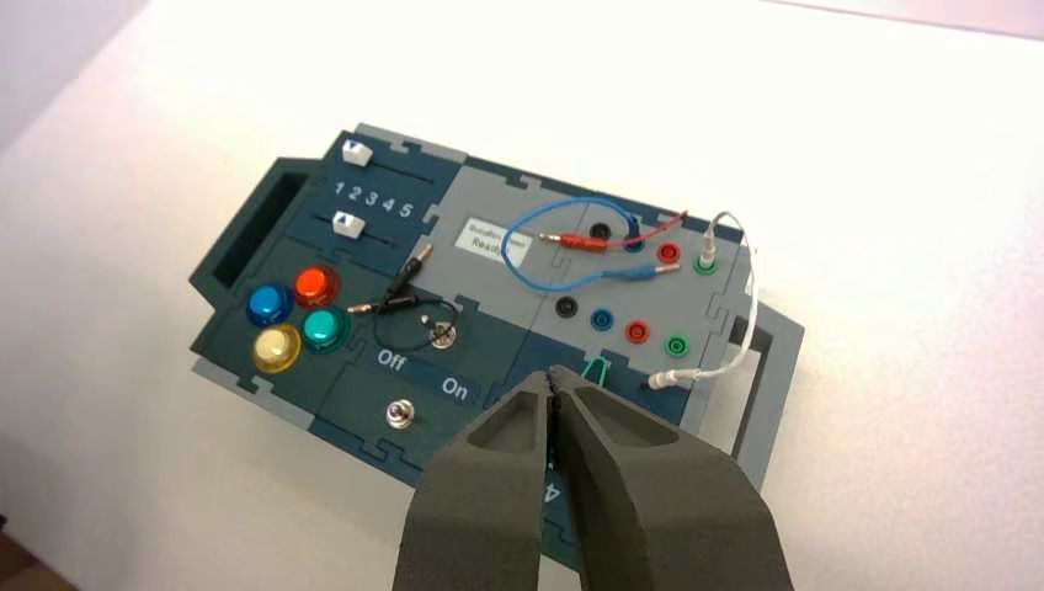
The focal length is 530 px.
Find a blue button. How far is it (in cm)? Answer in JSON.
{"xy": [270, 304], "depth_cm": 34.4}
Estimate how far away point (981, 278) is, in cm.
37.3
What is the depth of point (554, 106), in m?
0.501
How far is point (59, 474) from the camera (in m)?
0.421
